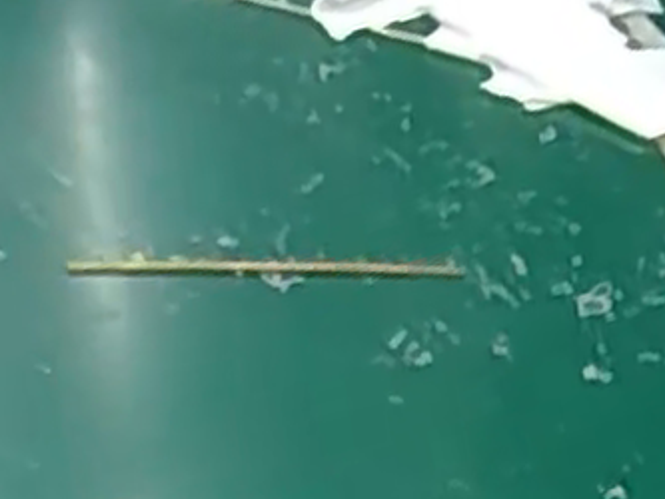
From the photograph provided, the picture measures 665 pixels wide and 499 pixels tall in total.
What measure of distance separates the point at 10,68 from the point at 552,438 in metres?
0.36

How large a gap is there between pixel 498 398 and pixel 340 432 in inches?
2.42

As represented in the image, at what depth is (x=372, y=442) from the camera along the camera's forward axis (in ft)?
1.53

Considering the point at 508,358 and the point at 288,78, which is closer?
the point at 508,358

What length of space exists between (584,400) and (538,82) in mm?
245

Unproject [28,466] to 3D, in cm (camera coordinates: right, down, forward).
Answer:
(-9.4, 6.7, 44.8)

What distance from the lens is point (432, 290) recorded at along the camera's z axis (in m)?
0.56

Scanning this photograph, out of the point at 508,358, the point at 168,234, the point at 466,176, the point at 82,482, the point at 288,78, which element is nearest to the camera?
the point at 82,482

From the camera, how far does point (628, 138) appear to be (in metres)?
0.67

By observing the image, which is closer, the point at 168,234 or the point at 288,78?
the point at 168,234

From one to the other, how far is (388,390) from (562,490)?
0.07 metres

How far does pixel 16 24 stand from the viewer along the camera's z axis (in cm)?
77.1

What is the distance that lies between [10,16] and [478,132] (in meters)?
0.27

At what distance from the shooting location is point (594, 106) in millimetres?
693

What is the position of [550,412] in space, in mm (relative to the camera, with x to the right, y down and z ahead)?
(71, 54, 492)

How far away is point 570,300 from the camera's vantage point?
55.6cm

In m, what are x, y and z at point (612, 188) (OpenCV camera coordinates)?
(0.114, -0.024, 0.634)

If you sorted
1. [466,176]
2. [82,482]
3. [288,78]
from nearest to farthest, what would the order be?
[82,482] → [466,176] → [288,78]

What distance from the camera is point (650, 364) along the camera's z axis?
20.49 inches

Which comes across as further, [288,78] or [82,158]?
[288,78]

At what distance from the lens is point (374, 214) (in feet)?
1.97

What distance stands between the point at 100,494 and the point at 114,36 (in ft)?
1.21

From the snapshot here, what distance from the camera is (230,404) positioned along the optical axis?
0.48 m
